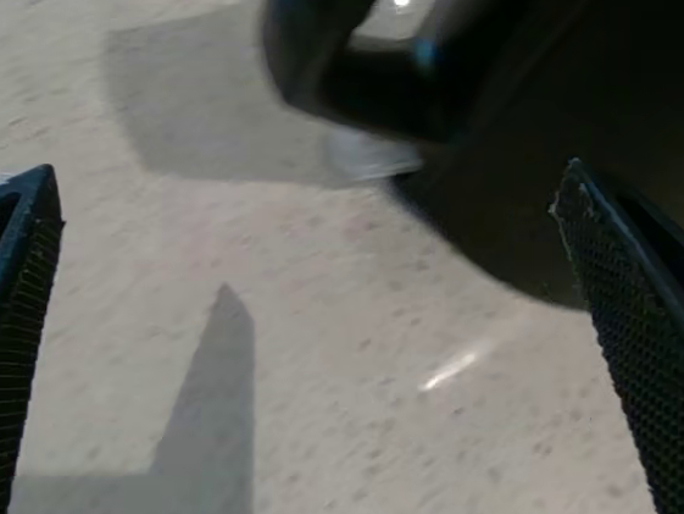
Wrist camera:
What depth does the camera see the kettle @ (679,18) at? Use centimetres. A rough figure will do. 16 cm
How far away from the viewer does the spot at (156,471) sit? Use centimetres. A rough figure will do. 22 cm
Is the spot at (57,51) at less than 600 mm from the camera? yes
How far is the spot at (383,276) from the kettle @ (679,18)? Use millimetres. 124 mm
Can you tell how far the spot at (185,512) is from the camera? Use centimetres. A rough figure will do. 22 cm
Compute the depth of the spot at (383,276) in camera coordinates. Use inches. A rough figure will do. 10 in
